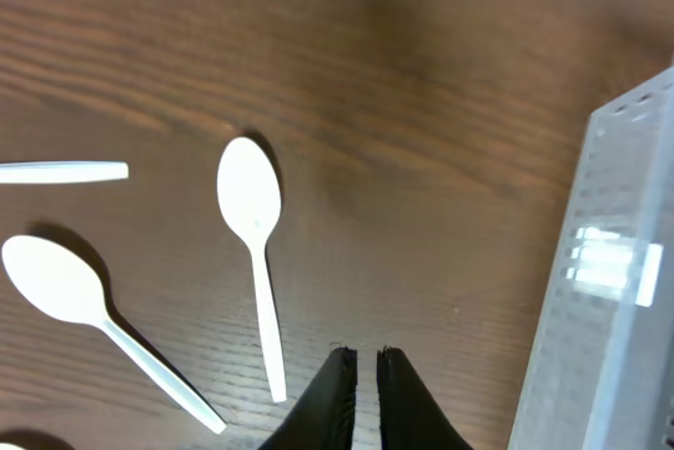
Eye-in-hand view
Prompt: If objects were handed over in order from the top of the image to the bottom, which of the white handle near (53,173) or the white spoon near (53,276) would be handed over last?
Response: the white spoon

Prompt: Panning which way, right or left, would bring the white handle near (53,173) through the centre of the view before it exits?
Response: left

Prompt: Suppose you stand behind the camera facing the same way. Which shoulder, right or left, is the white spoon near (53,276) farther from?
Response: right

